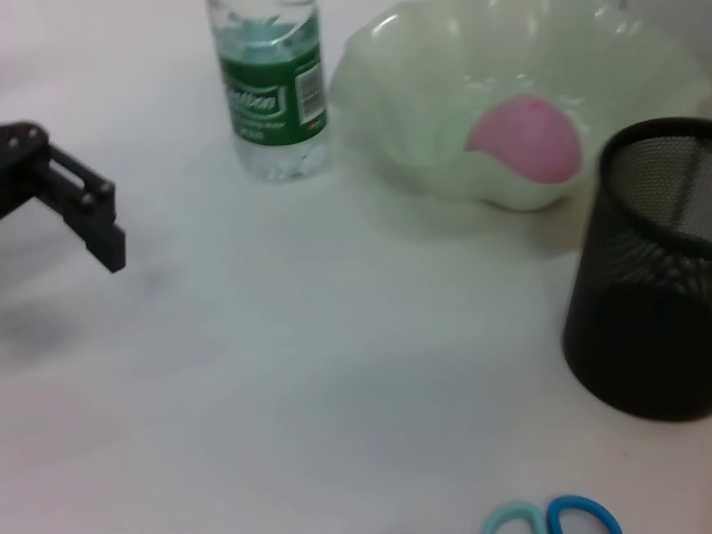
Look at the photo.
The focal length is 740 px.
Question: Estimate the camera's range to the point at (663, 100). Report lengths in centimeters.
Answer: 44.0

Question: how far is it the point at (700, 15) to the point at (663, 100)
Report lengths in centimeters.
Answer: 6.0

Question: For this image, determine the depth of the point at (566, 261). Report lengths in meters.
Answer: 0.397

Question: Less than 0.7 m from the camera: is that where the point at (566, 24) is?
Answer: yes

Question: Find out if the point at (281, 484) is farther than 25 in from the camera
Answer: no

